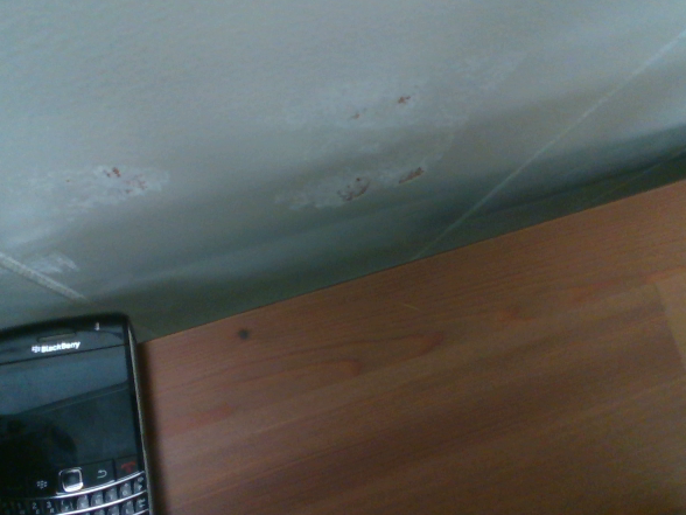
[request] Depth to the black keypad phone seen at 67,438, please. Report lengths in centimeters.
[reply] roughly 26.9 centimeters
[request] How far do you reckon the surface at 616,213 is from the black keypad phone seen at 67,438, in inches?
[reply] roughly 10.4 inches
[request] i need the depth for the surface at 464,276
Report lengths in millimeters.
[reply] roughly 325 millimeters
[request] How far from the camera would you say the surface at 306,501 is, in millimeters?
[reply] roughly 298 millimeters
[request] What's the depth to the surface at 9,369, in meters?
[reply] roughly 0.270 meters
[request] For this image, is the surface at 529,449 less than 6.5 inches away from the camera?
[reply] nope
